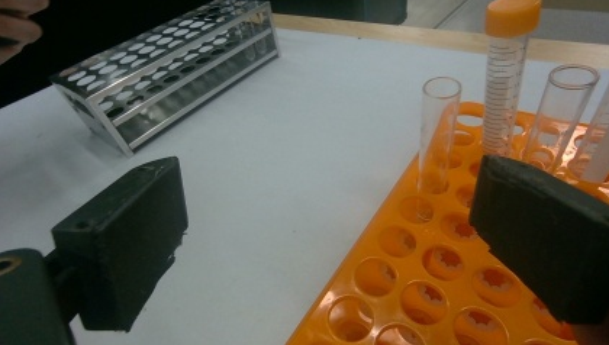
**Kindly provide the distance between the spot at pixel 345,50 and the spot at pixel 441,83.
Options: 32.1 centimetres | 71.3 centimetres | 47.9 centimetres | 21.6 centimetres**
32.1 centimetres

**Depth reading at the spot at pixel 383,210?
Options: 17.0 centimetres | 3.8 centimetres | 8.0 centimetres**
17.0 centimetres

**From this vantage point, how far off is the spot at pixel 222,44?
Options: 22.8 centimetres | 64.8 centimetres | 38.4 centimetres | 109.2 centimetres**
38.4 centimetres

**what is the distance from camera to the spot at pixel 412,122 minus the distance to the spot at pixel 106,239
Options: 11.2 centimetres | 102.8 centimetres | 23.4 centimetres | 49.0 centimetres**
23.4 centimetres

**At what distance from the camera does the spot at pixel 345,50 appear?
Options: 83.7 centimetres | 42.7 centimetres**
42.7 centimetres

**The spot at pixel 441,83 further away than the spot at pixel 94,296?
Options: No | Yes**
Yes

